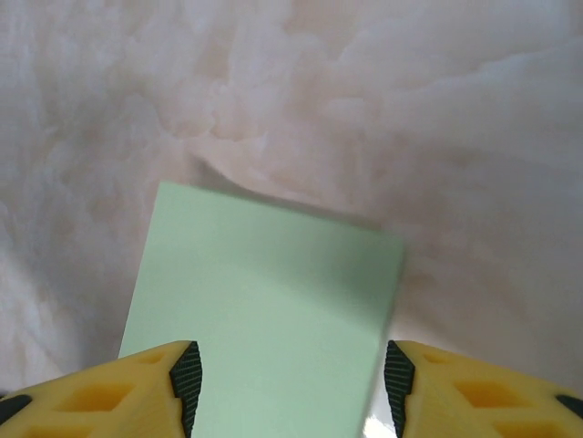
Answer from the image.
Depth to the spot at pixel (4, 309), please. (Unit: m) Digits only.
0.265
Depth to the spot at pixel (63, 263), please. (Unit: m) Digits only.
0.219
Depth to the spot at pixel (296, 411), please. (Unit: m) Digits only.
0.129
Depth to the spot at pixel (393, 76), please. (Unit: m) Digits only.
0.111
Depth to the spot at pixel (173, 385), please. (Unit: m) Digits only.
0.078
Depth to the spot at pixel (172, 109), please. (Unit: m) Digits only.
0.165
